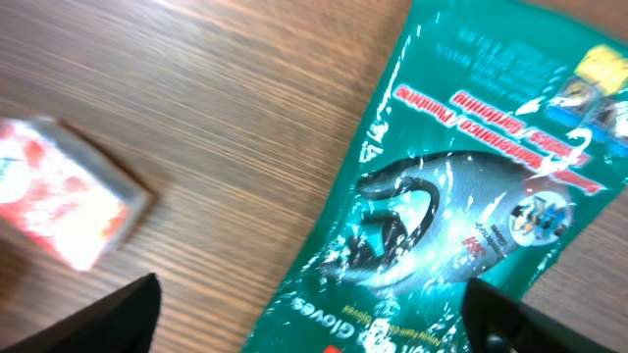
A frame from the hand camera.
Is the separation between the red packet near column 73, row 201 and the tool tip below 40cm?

yes

